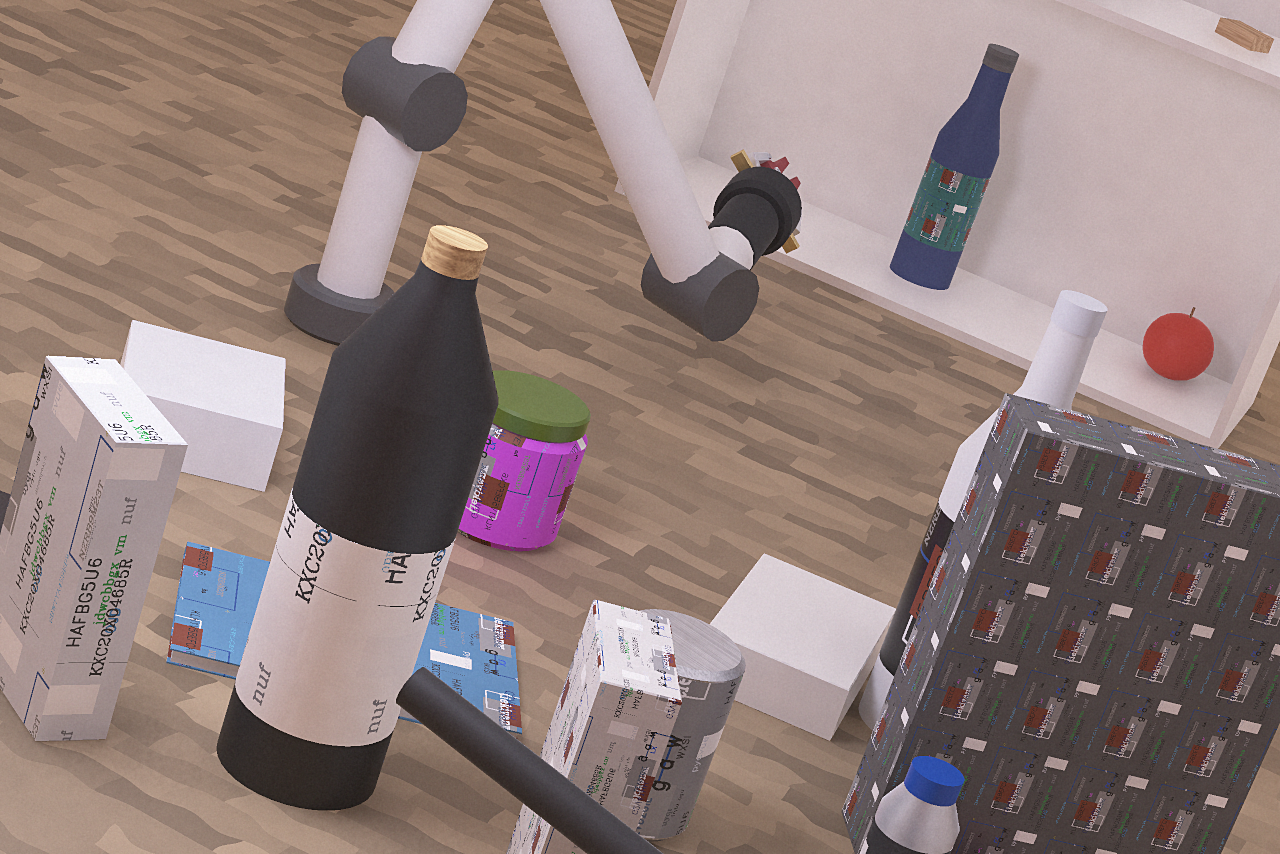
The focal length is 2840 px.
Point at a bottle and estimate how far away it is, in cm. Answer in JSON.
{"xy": [918, 812], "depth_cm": 153.0}
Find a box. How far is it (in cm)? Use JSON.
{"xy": [802, 644], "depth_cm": 177.7}
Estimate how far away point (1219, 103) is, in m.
2.639
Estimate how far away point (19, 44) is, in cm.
251.8
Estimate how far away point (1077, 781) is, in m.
1.615
